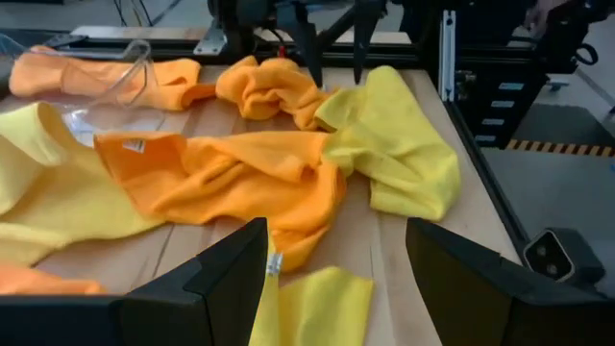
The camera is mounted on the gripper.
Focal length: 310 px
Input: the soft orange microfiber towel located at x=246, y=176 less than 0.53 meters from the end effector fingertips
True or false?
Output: True.
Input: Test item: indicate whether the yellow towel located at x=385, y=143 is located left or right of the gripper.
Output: The lateral correction needed for the yellow towel located at x=385, y=143 is to the right.
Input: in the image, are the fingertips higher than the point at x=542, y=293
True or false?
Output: True.
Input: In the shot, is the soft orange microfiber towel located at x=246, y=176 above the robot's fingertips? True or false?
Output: True.
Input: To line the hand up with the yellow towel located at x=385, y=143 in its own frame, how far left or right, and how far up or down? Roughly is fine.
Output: To line the gripper up with the yellow towel located at x=385, y=143 in its own frame, it should move 0.08 meters right and 0.04 meters down.
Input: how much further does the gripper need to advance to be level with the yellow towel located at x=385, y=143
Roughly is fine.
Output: To be level with the yellow towel located at x=385, y=143, the gripper must still advance 0.27 meters.
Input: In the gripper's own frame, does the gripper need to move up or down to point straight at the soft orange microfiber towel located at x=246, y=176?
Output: For pointing at the soft orange microfiber towel located at x=246, y=176, the required vertical shift in the gripper's own frame is down.
